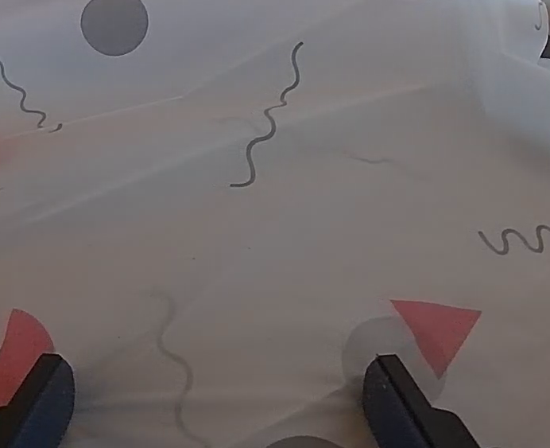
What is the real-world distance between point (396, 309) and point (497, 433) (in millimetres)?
47

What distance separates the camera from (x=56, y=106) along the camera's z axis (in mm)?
195

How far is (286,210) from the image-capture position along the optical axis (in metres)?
0.16

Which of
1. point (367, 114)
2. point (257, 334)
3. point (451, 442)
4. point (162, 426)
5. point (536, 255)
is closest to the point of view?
point (451, 442)

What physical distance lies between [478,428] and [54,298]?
0.12 metres

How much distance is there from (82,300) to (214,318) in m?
0.04

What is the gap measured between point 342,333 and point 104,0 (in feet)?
0.57

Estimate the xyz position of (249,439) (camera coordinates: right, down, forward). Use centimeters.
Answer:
(-0.5, 5.1, 10.7)

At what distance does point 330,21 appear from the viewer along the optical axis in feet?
0.67

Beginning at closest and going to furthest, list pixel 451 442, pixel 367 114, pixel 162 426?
pixel 451 442, pixel 162 426, pixel 367 114

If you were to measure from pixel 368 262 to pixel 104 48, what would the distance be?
0.15 m

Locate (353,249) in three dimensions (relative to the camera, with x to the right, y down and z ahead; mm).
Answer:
(25, 8, 152)

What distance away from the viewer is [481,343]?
130mm

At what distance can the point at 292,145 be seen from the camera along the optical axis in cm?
18.1

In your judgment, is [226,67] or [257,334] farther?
[226,67]

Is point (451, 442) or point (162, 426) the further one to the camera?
point (162, 426)

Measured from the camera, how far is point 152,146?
0.18 metres

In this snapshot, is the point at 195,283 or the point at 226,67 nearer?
the point at 195,283

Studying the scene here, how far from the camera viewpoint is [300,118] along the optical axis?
7.55 inches

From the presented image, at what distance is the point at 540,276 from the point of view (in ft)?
0.49

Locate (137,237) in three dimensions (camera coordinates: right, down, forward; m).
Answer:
(-0.042, 0.004, 0.147)

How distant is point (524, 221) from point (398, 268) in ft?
0.20

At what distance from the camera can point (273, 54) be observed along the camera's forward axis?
0.21 meters
